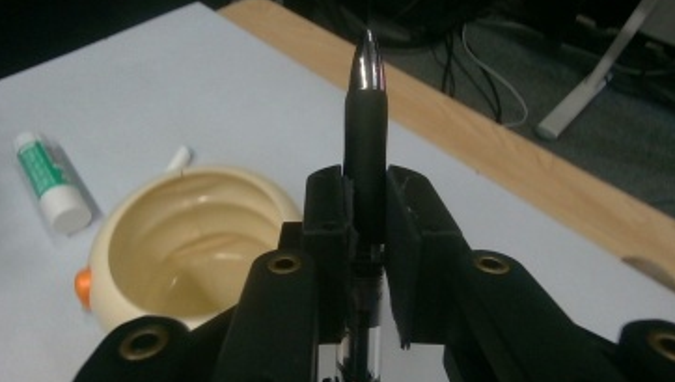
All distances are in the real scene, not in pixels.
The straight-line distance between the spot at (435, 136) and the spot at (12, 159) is 0.378 metres.
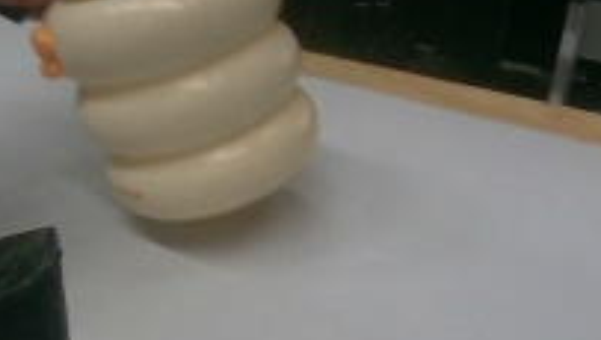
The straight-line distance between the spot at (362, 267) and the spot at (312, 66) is 0.308 metres.
